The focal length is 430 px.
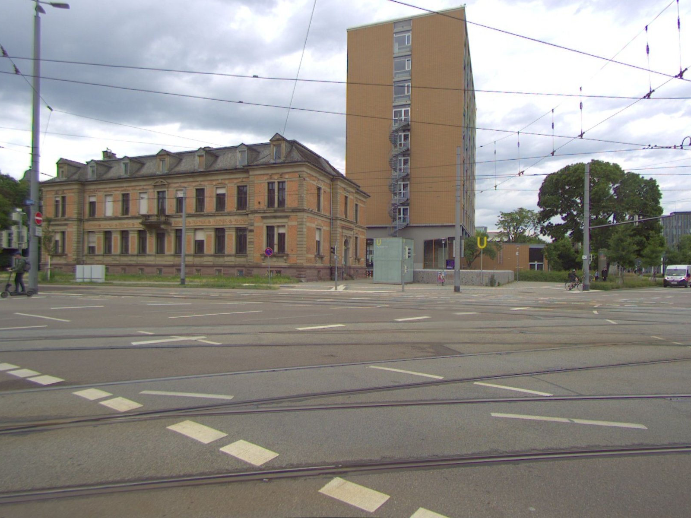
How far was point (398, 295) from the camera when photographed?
2030 cm

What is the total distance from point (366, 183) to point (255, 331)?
5897cm

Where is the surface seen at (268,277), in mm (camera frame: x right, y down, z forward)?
(-6536, 1513, 36006)

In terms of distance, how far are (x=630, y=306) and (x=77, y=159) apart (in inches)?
2329

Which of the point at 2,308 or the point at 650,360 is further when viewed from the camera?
the point at 2,308

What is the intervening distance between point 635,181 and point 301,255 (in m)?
57.3

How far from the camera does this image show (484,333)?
31.2 feet

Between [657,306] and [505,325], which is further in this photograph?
[657,306]

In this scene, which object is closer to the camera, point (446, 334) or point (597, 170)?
point (446, 334)

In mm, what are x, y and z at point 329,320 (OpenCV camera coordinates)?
(-442, 1556, 11211)

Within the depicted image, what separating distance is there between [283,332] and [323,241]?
35795mm

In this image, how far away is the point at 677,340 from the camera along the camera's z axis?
29.9 ft

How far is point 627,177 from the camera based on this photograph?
70616 mm

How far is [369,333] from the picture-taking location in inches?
361

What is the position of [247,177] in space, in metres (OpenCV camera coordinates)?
(-9.63, -7.69, 41.55)

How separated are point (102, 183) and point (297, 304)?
4508cm

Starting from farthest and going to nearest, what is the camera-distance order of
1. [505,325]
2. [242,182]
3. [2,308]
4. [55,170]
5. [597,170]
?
[597,170] → [55,170] → [242,182] → [2,308] → [505,325]

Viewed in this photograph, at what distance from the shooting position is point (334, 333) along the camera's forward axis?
912 centimetres

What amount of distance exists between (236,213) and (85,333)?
3527 cm

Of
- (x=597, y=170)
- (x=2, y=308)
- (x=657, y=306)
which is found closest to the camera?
(x=2, y=308)

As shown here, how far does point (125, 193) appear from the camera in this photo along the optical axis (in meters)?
48.5

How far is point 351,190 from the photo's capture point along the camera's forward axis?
167ft

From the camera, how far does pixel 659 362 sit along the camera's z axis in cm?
695
